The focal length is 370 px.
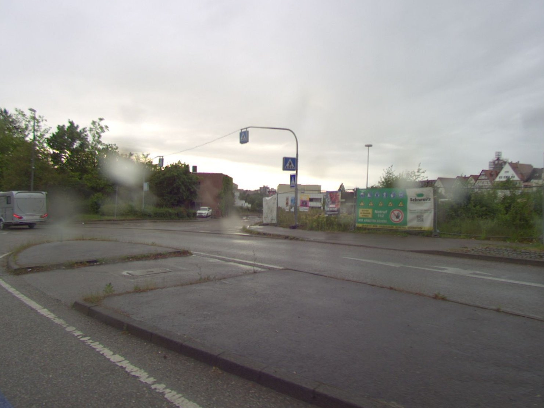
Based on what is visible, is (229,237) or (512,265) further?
(229,237)

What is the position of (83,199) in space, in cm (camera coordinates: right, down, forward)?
(-2182, -45, 4241)

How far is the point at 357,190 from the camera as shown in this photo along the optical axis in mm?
16821

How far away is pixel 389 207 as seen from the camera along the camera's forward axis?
51.8 ft

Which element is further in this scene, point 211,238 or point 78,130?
point 78,130

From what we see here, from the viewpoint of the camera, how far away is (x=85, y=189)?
146 ft

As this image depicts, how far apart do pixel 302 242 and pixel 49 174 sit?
120 ft

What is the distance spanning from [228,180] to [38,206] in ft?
146

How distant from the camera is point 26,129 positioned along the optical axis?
5191cm

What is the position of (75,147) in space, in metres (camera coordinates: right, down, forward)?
(-22.08, -6.22, 41.21)

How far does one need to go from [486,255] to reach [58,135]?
42.9 m

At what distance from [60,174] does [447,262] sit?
43507 millimetres

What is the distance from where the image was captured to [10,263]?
9316 millimetres

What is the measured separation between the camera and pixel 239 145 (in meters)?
24.6

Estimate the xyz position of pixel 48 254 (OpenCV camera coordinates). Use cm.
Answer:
(-653, 143, 1073)

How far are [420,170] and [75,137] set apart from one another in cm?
3634

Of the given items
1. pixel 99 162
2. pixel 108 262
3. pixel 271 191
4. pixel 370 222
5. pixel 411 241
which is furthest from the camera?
pixel 99 162

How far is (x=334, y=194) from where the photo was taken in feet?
57.5

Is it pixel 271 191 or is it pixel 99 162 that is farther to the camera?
pixel 99 162

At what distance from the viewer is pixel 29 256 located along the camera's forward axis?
1013 cm

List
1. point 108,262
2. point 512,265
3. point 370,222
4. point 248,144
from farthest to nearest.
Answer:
point 248,144 > point 370,222 > point 108,262 > point 512,265

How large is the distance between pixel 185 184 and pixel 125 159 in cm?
693

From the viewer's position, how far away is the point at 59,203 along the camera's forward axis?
33537 mm
